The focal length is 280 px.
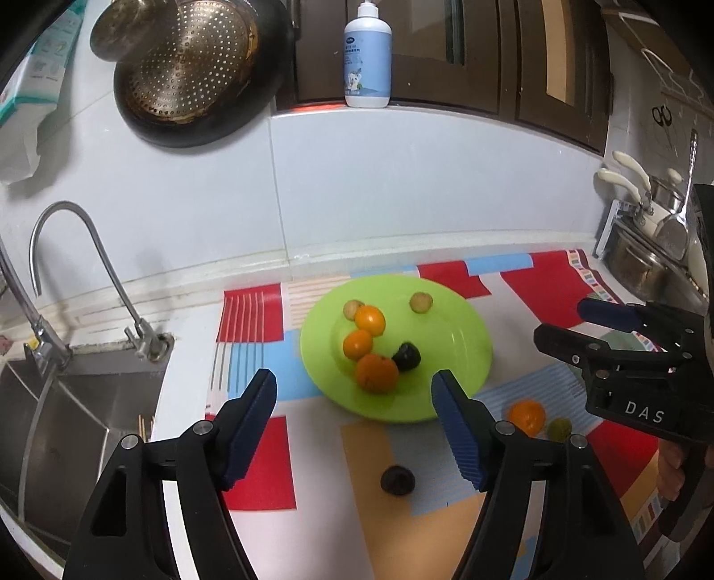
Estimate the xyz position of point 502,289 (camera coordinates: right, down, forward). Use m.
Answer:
(0.235, -0.021, 0.388)

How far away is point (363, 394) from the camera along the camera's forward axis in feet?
0.814

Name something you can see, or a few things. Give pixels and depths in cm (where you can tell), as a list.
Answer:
- sink (67, 410)
- green plate (451, 352): 29.4 cm
- small green fruit (559, 429): 18.8 cm
- pan (196, 72)
- soap bottle (367, 53)
- rack (609, 226)

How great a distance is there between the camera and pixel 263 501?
0.176 m

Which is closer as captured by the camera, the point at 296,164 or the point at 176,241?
the point at 296,164

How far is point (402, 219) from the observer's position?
14.86 inches

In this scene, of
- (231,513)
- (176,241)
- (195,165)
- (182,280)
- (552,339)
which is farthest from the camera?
(182,280)

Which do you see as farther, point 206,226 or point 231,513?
point 206,226

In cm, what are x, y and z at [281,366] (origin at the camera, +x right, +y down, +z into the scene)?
(-8.0, 7.1, 29.3)

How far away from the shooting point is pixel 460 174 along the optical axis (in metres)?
0.344

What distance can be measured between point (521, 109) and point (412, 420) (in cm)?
52.8

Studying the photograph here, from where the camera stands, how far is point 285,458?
210mm

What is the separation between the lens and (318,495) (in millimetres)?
185

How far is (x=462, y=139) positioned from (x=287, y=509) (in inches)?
18.29

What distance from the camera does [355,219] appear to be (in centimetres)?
36.5

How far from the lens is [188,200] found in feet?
0.959

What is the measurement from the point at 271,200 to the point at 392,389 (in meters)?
0.266

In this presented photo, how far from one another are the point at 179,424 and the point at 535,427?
1.164ft
